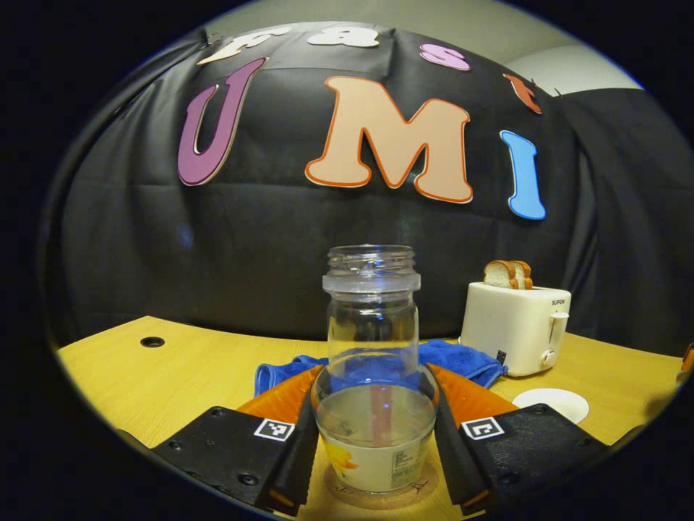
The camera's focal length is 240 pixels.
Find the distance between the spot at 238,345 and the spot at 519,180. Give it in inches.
33.1 inches
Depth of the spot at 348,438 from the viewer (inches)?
2.9 inches
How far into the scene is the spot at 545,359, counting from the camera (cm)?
24.2 centimetres
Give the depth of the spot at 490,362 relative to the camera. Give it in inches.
10.8 inches
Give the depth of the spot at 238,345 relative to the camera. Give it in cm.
42.8 centimetres
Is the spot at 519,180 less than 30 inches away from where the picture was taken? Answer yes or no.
Yes
